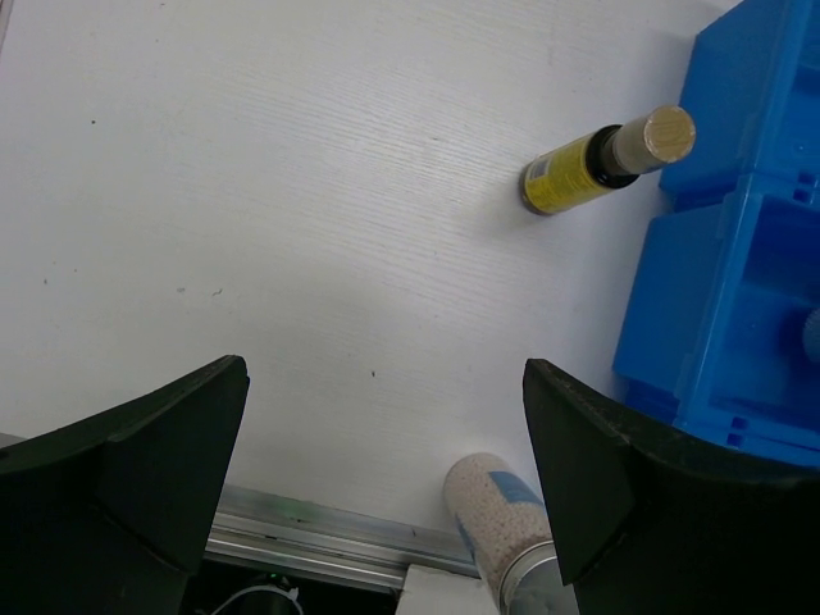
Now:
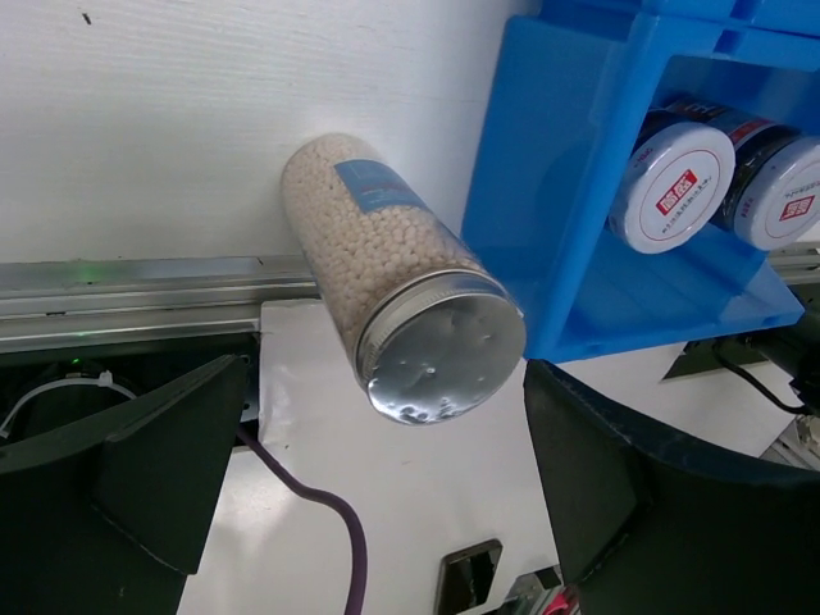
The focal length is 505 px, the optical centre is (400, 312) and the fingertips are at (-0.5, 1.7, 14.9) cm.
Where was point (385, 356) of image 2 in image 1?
[519, 591]
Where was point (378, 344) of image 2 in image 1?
[516, 580]
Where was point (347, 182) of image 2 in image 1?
[498, 483]
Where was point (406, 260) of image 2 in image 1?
[536, 533]
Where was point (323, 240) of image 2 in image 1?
[480, 516]
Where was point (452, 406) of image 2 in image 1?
out of view
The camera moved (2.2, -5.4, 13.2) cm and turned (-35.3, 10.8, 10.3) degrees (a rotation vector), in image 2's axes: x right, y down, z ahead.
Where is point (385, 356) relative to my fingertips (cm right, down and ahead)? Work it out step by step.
In image 1: (519, 591)
Lens distortion: small
With the camera's turn undone = (519, 591) rotated by (35.3, -10.8, -10.3) degrees = (427, 240)
Disparity in y = 240 - 356 = -116 px
Pixels from centre = 240 - 312 = -72 px
Depth = (focal length * move down - pixels from centre * move ahead) / disparity = (505 * (-5.4) - (-72) * 13.2) / (-116) = (-2727 - (-950.4)) / (-116) = -1776.6 / (-116) = 15.3 cm
Right of the camera = (x - centre x) * depth / focal length = (385 - 400) * 15.3 / 505 = -0.5 cm
Down from the camera = (y - centre y) * depth / focal length = (356 - 312) * 15.3 / 505 = 1.3 cm
From the fingertips = (right, down, depth) - fingertips = (-0.5, 1.3, 15.3) - (-0.5, 1.7, 14.9) = (0.0, -0.4, 0.4) cm
If I closed now, would that point be between the fingertips? yes
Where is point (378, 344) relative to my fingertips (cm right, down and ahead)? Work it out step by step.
In image 1: (516, 580)
Lens distortion: small
With the camera's turn undone = (516, 580) rotated by (35.3, -10.8, -10.3) degrees = (423, 232)
Disparity in y = 232 - 344 = -112 px
Pixels from centre = 232 - 312 = -80 px
Depth = (focal length * move down - pixels from centre * move ahead) / disparity = (505 * (-5.4) - (-80) * 13.2) / (-112) = (-2727 - (-1056)) / (-112) = -1671 / (-112) = 14.9 cm
Right of the camera = (x - centre x) * depth / focal length = (378 - 400) * 14.9 / 505 = -0.6 cm
Down from the camera = (y - centre y) * depth / focal length = (344 - 312) * 14.9 / 505 = 0.9 cm
From the fingertips = (right, down, depth) - fingertips = (-0.6, 0.9, 14.9) - (-0.5, 1.7, 14.9) = (-0.1, -0.8, 0.0) cm
If I closed now, would that point be between the fingertips? maybe
